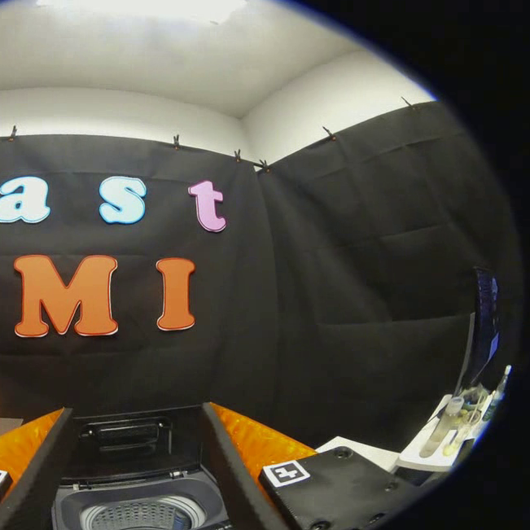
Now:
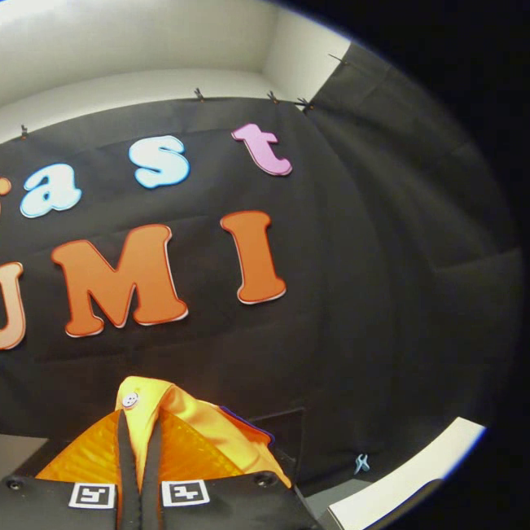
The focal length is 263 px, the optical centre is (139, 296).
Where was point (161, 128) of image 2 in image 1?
[133, 168]
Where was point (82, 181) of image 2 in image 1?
[53, 200]
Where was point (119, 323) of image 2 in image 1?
[61, 331]
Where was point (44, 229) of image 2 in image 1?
[9, 235]
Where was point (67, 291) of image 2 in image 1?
[22, 297]
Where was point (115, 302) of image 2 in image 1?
[61, 313]
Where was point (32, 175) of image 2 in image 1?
[10, 181]
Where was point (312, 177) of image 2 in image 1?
[239, 236]
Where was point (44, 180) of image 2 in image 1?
[19, 189]
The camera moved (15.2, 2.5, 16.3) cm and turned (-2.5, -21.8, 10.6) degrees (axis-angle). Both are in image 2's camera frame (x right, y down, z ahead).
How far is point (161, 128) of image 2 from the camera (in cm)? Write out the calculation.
Same point in image 1: (133, 168)
Lens distortion: too large to triangulate
Estimated depth ≈ 81.6 cm
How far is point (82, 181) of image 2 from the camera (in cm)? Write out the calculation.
Same point in image 1: (53, 200)
Lens distortion: too large to triangulate
Estimated depth ≈ 83.1 cm
